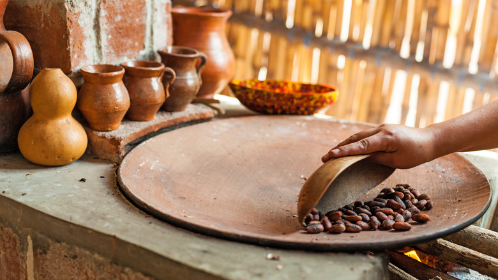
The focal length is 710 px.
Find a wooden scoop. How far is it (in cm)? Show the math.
Location: (339, 184)
Endpoints: (297, 203), (392, 167)
Size in pixels = √((392 - 297)² + (203 - 167)²) = 102 px
True size ≈ 14.9 cm
Depth = focal length × true size / size in pixels = 710 × 14.9 / 102 = 103.7 cm
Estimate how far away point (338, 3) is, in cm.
203.9
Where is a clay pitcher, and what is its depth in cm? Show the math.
Location: (206, 43)
Endpoints: (192, 7), (223, 89)
Size in pixels = √((223 - 192)² + (89 - 7)²) = 88 px
True size ≈ 18.7 cm
Depth = focal length × true size / size in pixels = 710 × 18.7 / 88 = 150.9 cm
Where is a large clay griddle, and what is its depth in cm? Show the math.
Location: (271, 182)
Endpoints: (120, 169), (488, 200)
Size in pixels = √((488 - 120)² + (200 - 169)²) = 369 px
True size ≈ 58.9 cm
Depth = focal length × true size / size in pixels = 710 × 58.9 / 369 = 113.3 cm
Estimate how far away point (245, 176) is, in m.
1.177
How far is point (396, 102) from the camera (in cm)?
205.2
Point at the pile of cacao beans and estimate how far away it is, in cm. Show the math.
Location: (375, 213)
Endpoints: (303, 225), (432, 201)
Size in pixels = √((432 - 303)² + (225 - 201)²) = 131 px
True size ≈ 18.7 cm
Depth = focal length × true size / size in pixels = 710 × 18.7 / 131 = 101.4 cm
